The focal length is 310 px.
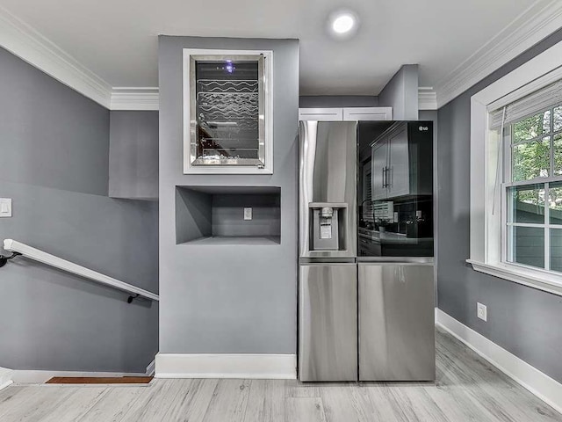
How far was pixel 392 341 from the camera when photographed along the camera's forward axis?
80.7 inches

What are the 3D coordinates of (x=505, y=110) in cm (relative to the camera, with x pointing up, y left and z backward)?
(75, -167, -228)

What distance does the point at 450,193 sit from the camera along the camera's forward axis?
2961mm

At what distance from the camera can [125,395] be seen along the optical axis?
193 cm

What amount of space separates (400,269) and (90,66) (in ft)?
9.74

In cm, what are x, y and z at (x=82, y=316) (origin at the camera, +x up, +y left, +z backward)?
(-94, 175, -271)

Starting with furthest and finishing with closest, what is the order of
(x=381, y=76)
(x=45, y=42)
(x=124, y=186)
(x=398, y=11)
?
1. (x=124, y=186)
2. (x=381, y=76)
3. (x=45, y=42)
4. (x=398, y=11)

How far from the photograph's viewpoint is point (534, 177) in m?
2.11

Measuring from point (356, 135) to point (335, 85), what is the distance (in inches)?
45.8

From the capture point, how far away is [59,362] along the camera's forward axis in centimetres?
244

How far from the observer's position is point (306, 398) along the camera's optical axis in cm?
190

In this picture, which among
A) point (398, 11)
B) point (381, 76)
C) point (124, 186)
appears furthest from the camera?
point (124, 186)

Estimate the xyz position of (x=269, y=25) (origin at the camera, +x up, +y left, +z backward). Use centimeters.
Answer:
(122, 8, -202)

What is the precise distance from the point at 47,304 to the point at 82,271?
1.07ft

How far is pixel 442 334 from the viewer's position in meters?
2.87

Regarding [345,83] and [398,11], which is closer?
[398,11]

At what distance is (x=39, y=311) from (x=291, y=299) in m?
1.90

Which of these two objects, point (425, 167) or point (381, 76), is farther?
point (381, 76)

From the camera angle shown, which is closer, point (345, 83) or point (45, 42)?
point (45, 42)

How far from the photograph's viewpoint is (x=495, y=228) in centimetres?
241

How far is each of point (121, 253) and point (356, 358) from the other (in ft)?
8.33

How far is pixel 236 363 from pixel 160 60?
2.19m

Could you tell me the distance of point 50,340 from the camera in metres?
2.38
